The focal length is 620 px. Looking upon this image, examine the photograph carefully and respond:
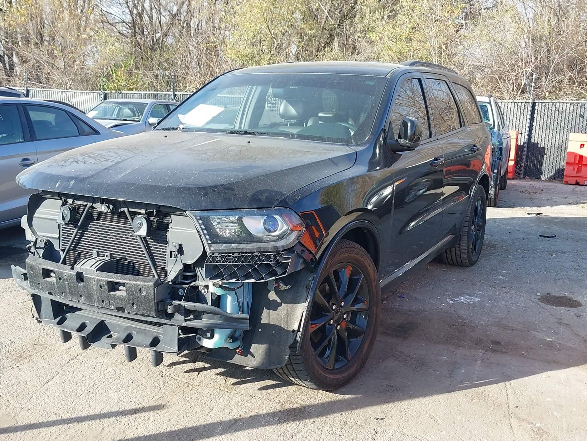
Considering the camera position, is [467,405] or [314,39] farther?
[314,39]

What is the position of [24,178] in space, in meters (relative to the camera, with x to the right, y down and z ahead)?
(-1.59, -0.25, 3.64)

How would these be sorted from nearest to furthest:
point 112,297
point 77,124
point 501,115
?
point 112,297 → point 77,124 → point 501,115

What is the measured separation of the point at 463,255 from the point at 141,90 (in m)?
21.4

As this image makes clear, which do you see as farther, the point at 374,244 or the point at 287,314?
the point at 374,244

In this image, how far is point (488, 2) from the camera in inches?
921

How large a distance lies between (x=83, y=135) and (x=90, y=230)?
476 centimetres

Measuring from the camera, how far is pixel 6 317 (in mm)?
4830

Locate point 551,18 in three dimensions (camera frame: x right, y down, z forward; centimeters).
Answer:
(795, -619, 1941)

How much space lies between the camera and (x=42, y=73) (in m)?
26.8

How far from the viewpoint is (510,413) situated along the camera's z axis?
11.8 feet

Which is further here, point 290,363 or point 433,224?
point 433,224

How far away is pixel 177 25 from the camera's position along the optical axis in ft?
88.1

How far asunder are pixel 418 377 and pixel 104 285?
210cm

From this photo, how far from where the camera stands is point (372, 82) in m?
4.58

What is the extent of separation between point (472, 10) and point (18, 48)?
1938 cm

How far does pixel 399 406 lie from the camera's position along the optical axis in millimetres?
3646

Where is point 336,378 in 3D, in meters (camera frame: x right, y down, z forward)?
(0.26, 0.95, 3.69)

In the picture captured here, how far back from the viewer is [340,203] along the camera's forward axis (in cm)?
354

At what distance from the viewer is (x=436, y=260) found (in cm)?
704

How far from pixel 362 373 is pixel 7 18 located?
28.4m

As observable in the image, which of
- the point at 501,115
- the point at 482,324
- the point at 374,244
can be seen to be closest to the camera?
the point at 374,244

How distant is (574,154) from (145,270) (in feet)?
43.4
